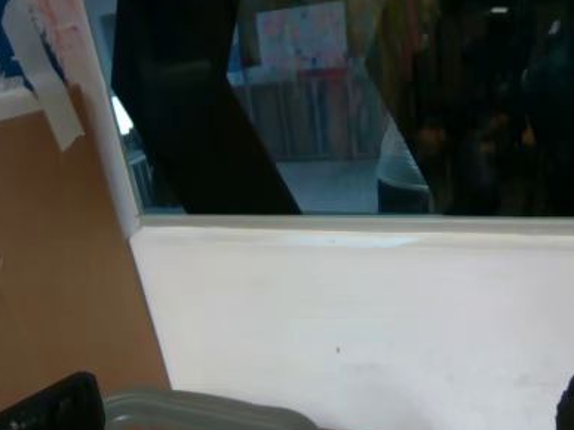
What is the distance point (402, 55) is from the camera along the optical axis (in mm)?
596

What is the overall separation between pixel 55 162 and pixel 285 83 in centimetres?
33.2

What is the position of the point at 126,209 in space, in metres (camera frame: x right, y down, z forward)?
(-0.259, -0.008, 0.808)

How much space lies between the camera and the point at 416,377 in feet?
2.31

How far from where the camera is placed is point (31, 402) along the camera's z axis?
82 mm

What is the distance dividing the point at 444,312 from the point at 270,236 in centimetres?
27.3

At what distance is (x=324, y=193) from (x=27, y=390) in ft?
1.55

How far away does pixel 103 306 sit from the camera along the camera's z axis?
2.498 ft

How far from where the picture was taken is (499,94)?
22.35 inches

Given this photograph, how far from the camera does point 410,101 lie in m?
0.61

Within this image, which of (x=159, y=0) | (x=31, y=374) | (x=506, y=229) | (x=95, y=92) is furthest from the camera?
(x=95, y=92)

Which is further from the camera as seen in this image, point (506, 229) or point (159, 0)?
point (159, 0)

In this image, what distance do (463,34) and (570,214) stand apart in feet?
0.86

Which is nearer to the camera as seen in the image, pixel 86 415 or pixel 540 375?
pixel 86 415

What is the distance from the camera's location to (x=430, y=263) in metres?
0.63

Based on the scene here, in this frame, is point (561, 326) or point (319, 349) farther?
point (319, 349)

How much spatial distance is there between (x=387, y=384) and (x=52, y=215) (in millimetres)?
545

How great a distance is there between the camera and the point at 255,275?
2.474 ft

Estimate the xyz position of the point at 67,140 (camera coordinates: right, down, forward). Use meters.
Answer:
(-0.306, -0.105, 0.704)

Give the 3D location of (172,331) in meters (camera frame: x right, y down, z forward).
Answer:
(-0.201, 0.207, 0.869)

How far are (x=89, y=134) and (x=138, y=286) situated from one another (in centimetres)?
26.2

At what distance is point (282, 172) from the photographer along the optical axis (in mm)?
720

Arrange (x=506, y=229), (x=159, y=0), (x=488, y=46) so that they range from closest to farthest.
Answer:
(x=488, y=46), (x=506, y=229), (x=159, y=0)
